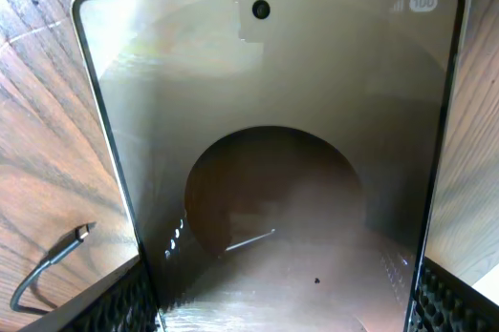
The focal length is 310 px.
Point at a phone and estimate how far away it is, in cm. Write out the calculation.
Position in the image: (272, 92)
Endpoints: (114, 163), (438, 163)
Apparent size = 438 - 114 = 324 px
Real size ~ 7.8 cm
Distance = focal length * real size / apparent size = 310 * 7.8 / 324 = 7.5 cm
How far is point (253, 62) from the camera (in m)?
0.066
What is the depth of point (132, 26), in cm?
6.4
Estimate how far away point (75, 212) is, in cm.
20.0
